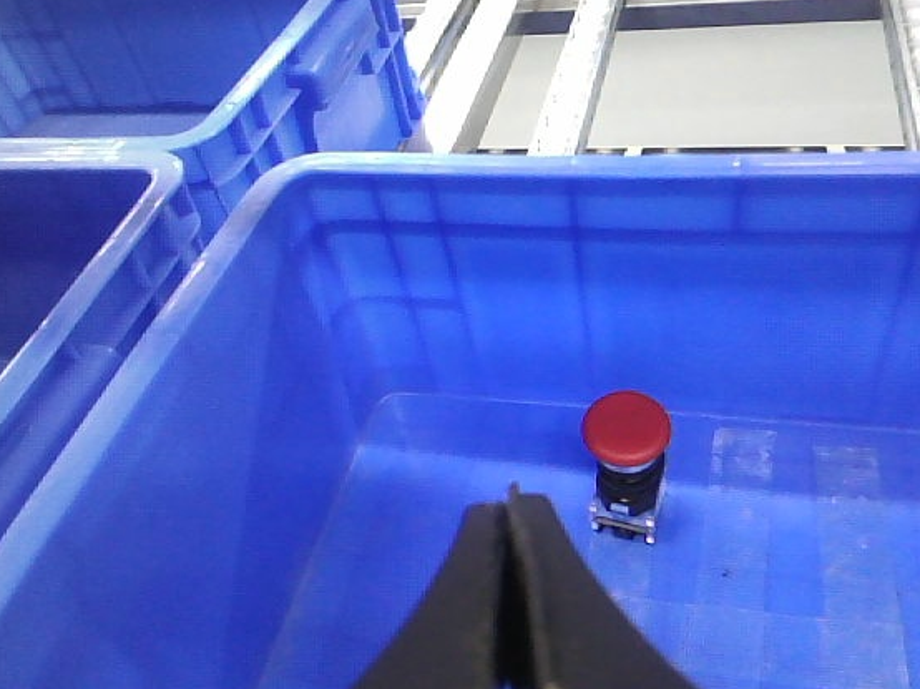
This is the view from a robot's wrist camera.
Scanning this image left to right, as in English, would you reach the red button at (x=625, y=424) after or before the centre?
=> after
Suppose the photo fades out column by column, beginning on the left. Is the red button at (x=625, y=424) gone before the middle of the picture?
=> no
